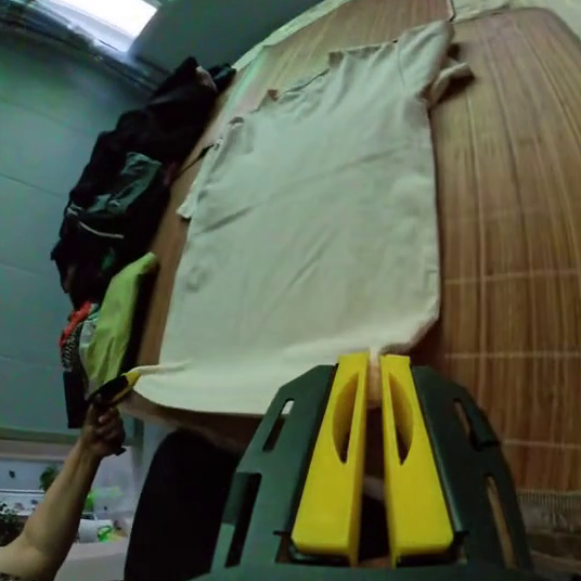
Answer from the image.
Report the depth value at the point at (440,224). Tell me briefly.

The point at (440,224) lies at roughly 28 cm from the camera.

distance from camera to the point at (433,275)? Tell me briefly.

The camera is separated from the point at (433,275) by 25 cm.

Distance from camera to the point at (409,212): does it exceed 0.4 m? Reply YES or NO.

NO

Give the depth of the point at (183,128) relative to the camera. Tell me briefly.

From the viewpoint of this photo, the point at (183,128) is 105 cm away.

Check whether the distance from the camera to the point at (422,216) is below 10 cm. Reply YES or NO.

NO

